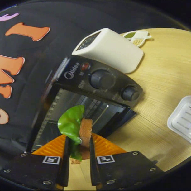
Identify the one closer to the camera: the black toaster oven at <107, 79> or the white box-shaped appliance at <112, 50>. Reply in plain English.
Checking the black toaster oven at <107, 79> against the white box-shaped appliance at <112, 50>, the one with less depth is the black toaster oven.
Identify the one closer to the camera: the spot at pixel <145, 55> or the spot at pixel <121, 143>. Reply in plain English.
Checking the spot at pixel <145, 55> against the spot at pixel <121, 143>, the one with less depth is the spot at pixel <121, 143>.
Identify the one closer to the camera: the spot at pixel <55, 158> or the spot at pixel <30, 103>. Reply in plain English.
Checking the spot at pixel <55, 158> against the spot at pixel <30, 103>, the one with less depth is the spot at pixel <55, 158>.
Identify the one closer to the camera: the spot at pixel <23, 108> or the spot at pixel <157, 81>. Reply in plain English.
Checking the spot at pixel <23, 108> against the spot at pixel <157, 81>, the one with less depth is the spot at pixel <157, 81>.
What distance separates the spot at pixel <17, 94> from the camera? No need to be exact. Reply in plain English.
As far as I can tell, the spot at pixel <17, 94> is 23 inches from the camera.
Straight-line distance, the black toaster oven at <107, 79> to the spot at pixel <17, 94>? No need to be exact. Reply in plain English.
Taking depth into account, the black toaster oven at <107, 79> and the spot at pixel <17, 94> are 28 inches apart.
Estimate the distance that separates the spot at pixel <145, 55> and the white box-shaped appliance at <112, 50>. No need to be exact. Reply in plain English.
The segment joining the spot at pixel <145, 55> and the white box-shaped appliance at <112, 50> has a length of 4 inches.
